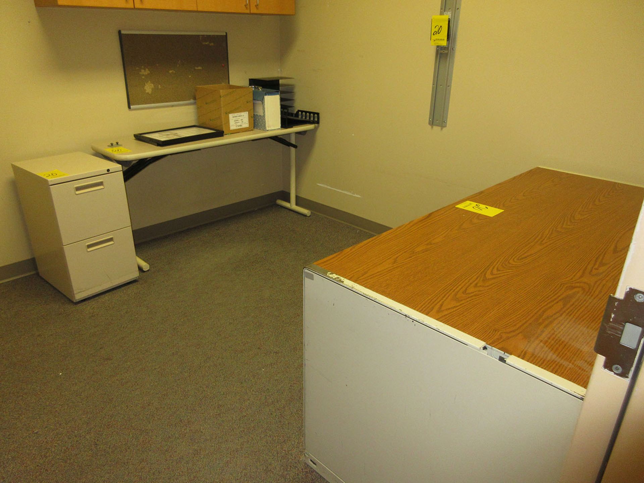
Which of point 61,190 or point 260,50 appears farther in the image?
point 260,50

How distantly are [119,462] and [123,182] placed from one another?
150 cm

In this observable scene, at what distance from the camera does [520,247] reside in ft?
4.62

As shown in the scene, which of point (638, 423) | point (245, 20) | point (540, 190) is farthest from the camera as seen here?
point (245, 20)

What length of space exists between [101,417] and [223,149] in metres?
2.31

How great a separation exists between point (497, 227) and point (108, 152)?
2135 mm

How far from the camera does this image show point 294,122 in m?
3.48

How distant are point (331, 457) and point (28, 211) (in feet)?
7.28

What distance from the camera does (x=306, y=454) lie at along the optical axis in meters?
1.55

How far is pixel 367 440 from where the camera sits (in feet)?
4.20

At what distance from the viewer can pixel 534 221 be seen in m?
1.62

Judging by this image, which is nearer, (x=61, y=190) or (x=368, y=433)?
(x=368, y=433)

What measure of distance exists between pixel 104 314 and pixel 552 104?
267 centimetres

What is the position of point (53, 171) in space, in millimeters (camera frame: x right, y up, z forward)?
(-1401, 363, 2326)

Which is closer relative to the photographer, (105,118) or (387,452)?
(387,452)

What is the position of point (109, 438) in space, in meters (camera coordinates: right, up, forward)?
(-0.80, -0.74, 1.68)

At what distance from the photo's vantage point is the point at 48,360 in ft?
6.80

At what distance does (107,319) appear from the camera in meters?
2.37

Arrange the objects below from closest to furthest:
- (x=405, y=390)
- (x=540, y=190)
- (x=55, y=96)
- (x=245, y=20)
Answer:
(x=405, y=390), (x=540, y=190), (x=55, y=96), (x=245, y=20)

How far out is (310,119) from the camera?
141 inches

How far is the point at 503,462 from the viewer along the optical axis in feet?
3.18

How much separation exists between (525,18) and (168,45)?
2223 mm

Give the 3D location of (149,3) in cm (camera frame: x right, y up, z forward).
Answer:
(-95, 131, 246)
